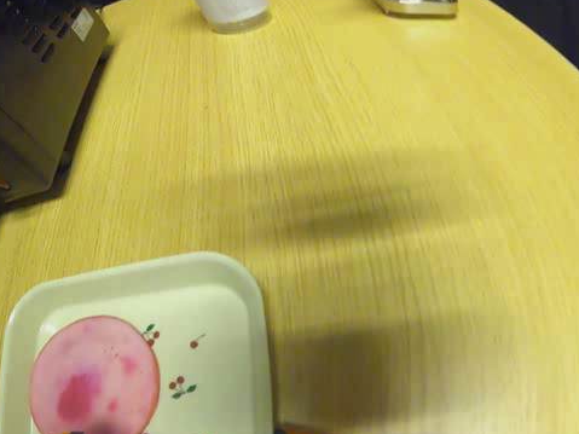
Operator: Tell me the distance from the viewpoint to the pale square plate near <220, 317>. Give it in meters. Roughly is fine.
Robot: approx. 0.19 meters
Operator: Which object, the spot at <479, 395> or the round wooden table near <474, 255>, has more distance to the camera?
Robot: the round wooden table near <474, 255>
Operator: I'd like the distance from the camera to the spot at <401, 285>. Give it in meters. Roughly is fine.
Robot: approx. 0.18 meters
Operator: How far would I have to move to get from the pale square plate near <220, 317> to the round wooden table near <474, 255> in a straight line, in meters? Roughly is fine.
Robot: approx. 0.13 meters
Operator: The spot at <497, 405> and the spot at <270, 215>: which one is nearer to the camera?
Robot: the spot at <497, 405>
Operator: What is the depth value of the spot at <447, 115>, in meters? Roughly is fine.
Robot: approx. 0.23 meters
